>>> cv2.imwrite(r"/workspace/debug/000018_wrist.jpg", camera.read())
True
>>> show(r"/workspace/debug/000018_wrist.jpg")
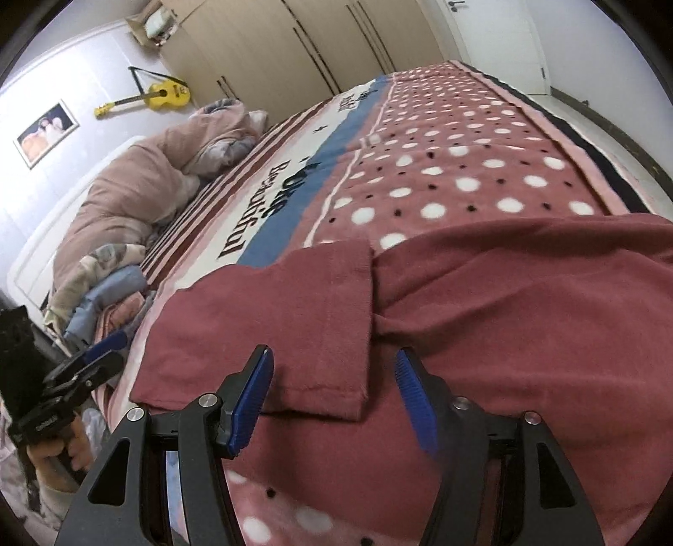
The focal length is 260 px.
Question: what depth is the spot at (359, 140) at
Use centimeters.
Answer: 37.2 centimetres

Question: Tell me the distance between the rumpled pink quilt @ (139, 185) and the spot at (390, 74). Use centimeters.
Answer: 107.2 centimetres

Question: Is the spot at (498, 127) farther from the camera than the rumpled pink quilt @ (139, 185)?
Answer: no

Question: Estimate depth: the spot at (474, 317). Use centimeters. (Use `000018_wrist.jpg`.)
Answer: 10.6 centimetres

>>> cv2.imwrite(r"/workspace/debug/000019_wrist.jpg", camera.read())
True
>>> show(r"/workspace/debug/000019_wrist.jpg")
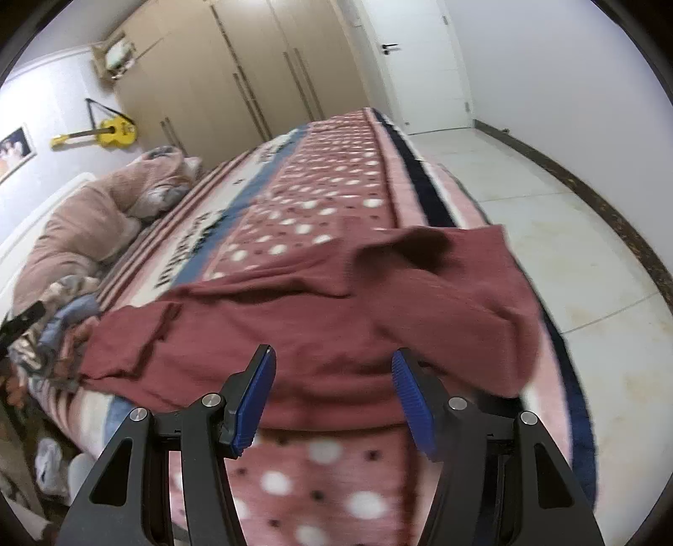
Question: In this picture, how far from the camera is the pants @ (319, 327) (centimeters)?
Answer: 18.2 centimetres

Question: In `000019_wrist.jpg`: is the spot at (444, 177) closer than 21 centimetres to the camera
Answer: no

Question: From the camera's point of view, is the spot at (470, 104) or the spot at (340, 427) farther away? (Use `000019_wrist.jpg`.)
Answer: the spot at (470, 104)

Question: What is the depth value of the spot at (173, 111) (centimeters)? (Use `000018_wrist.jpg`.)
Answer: 165.4 centimetres

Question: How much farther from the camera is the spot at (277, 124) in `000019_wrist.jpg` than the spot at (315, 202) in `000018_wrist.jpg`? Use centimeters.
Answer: 149.4 centimetres

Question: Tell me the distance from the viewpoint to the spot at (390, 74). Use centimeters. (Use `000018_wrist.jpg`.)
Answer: 80.2 centimetres

